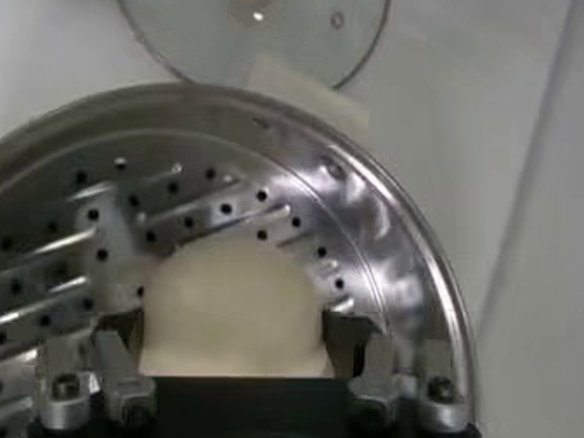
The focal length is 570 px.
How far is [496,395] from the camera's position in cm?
54.3

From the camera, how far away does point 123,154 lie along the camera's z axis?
31.9cm

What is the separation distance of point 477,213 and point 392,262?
296 millimetres

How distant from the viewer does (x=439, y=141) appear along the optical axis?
0.586 meters

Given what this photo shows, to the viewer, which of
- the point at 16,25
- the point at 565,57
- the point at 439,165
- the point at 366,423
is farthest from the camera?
the point at 565,57

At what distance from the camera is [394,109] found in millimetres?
569

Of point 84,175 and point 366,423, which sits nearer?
point 366,423

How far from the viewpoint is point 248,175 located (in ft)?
1.135

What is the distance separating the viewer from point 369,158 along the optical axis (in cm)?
30.4

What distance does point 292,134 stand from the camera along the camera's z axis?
0.996 ft

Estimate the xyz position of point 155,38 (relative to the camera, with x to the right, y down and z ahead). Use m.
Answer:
(-0.121, -0.158, 0.480)

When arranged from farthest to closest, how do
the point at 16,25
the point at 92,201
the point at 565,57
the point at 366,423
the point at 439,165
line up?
the point at 565,57
the point at 439,165
the point at 16,25
the point at 92,201
the point at 366,423

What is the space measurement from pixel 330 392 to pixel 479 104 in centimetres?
50.6

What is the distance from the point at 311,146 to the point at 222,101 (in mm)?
56

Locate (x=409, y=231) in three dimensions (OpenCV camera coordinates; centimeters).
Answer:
(6.0, 0.6, 31.0)

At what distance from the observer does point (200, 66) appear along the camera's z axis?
0.492 meters

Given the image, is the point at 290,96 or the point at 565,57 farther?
the point at 565,57

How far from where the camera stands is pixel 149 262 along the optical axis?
31.9 cm

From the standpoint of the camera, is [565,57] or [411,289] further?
[565,57]

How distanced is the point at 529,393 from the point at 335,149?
12.95 inches

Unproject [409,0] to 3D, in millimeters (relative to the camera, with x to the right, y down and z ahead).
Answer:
(117, -222, 587)

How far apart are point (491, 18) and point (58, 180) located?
1.670ft
